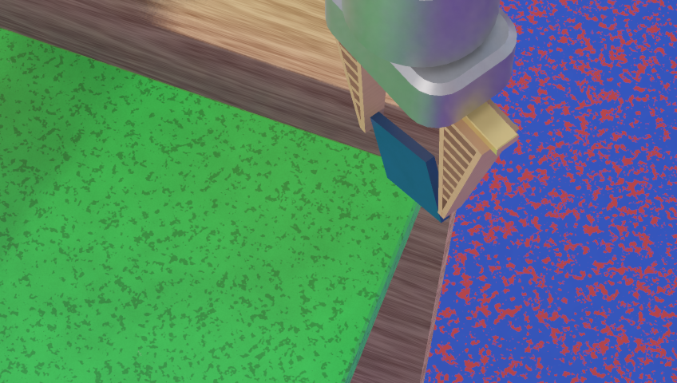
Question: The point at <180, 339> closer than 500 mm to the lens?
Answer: Nope

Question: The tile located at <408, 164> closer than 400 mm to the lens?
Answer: Nope

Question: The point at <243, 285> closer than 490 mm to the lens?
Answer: Nope

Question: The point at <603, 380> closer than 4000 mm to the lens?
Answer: Yep

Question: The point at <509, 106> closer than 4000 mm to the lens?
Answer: Yep

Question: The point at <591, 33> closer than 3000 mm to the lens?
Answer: Yep

